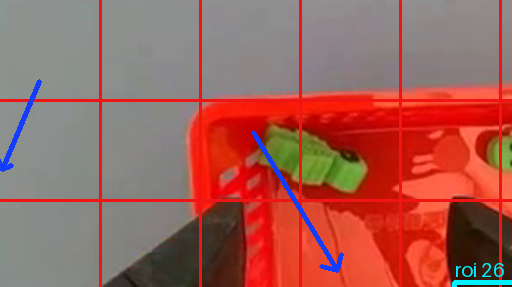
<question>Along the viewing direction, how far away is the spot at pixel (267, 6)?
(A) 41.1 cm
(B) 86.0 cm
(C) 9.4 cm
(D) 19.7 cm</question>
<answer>(D) 19.7 cm</answer>
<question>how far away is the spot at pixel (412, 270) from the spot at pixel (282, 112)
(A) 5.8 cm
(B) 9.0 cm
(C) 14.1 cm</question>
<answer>(B) 9.0 cm</answer>
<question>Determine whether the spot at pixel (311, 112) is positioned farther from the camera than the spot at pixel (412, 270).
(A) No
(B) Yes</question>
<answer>(A) No</answer>
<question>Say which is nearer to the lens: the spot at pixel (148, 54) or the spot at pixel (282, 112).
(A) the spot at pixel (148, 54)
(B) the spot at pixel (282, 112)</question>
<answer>(B) the spot at pixel (282, 112)</answer>
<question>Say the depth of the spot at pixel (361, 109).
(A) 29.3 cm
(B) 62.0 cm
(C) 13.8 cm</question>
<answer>(C) 13.8 cm</answer>
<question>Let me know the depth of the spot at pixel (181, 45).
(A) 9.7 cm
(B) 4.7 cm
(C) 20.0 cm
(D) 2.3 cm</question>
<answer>(C) 20.0 cm</answer>
